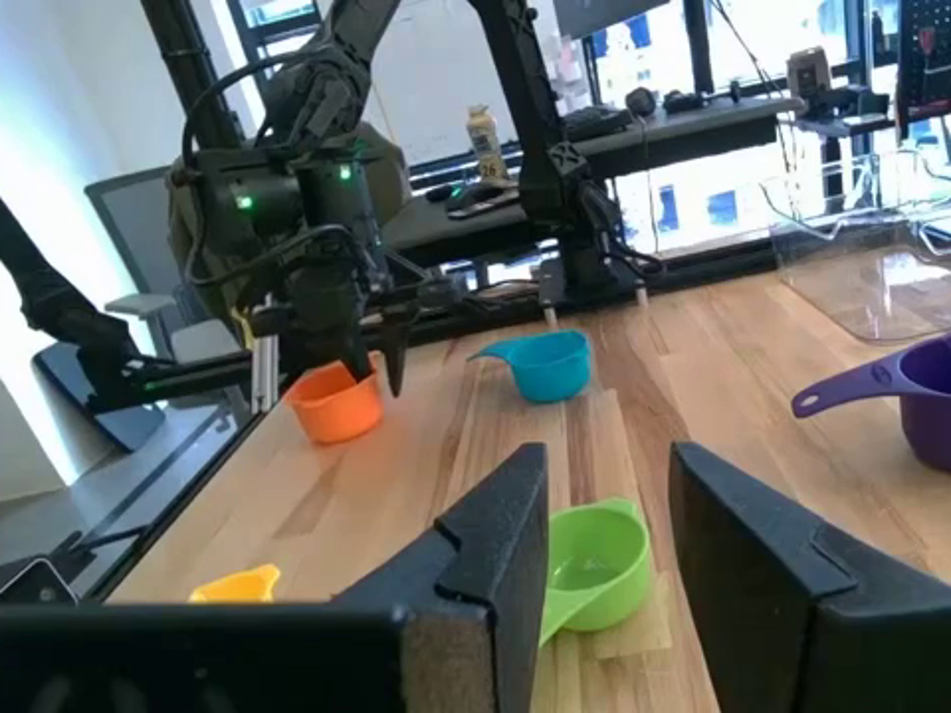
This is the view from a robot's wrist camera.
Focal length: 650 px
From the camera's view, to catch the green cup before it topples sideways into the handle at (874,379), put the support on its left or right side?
Right

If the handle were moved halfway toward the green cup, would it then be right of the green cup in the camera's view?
Yes

